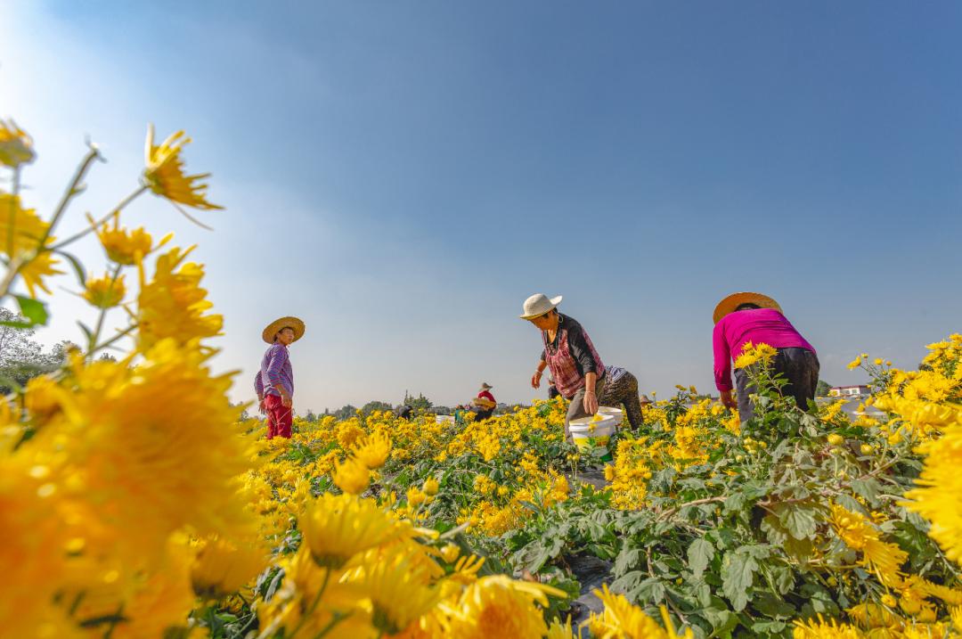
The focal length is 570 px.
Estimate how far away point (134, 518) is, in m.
0.651
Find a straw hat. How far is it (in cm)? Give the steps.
Pixel: (741, 300)
Endpoints: (714, 308), (778, 302)
Size in pixels = sqrt((778 - 714)**2 + (308 - 302)**2) = 64 px
Physical size ~ 39.8 cm
Distance from the camera = focal length * physical size / size in pixels = 570 * 39.8 / 64 = 354.5 cm
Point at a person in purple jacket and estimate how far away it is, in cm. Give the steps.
Pixel: (756, 331)
Endpoints: (721, 300), (807, 408)
Size in pixels = sqrt((807 - 721)**2 + (408 - 300)**2) = 138 px
Physical size ~ 71.7 cm
Distance from the camera = focal length * physical size / size in pixels = 570 * 71.7 / 138 = 296.2 cm
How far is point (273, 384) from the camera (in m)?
4.705
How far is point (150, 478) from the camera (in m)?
0.660
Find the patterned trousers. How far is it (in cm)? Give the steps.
Pixel: (623, 397)
Endpoints: (609, 379), (639, 426)
Size in pixels = sqrt((639 - 609)**2 + (426 - 379)**2) = 56 px
Physical size ~ 47.7 cm
Distance from the camera = focal length * physical size / size in pixels = 570 * 47.7 / 56 = 485.5 cm
